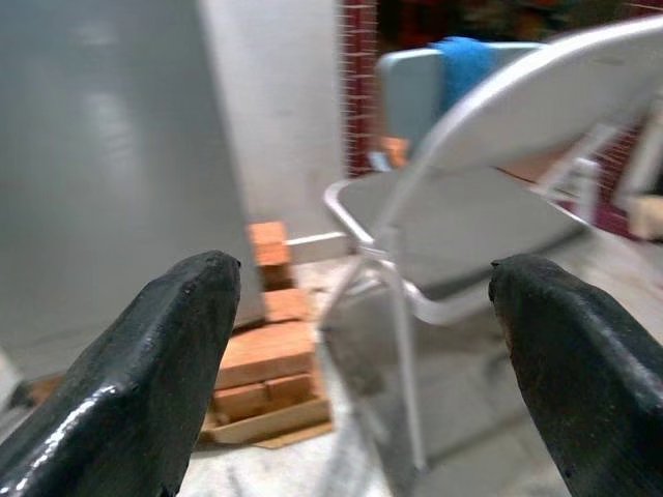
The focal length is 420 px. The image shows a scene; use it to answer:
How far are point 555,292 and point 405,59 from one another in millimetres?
861

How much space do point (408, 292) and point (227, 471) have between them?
53.5 cm

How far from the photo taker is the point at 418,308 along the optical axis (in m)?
0.630

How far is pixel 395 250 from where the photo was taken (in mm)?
594

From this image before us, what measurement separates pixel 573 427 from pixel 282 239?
1027 millimetres

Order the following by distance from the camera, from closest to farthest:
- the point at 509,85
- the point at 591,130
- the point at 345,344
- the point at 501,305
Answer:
the point at 501,305
the point at 509,85
the point at 591,130
the point at 345,344

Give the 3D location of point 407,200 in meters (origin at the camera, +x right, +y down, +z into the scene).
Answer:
(0.098, -0.054, 0.526)

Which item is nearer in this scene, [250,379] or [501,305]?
[501,305]

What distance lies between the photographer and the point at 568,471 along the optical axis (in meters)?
0.072

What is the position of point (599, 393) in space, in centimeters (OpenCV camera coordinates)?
(4.1, 2.3, 6.3)

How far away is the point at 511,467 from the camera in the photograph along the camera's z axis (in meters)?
0.800

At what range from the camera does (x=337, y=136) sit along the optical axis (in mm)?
1096

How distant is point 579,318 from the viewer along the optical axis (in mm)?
69

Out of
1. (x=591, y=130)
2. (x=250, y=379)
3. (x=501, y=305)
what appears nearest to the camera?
(x=501, y=305)

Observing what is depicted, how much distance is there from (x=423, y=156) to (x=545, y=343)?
1.316 ft

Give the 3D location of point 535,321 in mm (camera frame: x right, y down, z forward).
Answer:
(40, 15, 81)

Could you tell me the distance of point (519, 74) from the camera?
15.19 inches

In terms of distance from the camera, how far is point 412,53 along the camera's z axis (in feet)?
2.772

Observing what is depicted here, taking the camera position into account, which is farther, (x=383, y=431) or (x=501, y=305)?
(x=383, y=431)

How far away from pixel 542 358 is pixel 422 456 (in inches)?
32.10

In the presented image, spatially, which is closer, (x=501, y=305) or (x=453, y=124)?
(x=501, y=305)

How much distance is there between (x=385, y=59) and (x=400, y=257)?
461 millimetres

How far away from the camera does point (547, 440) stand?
0.078 metres
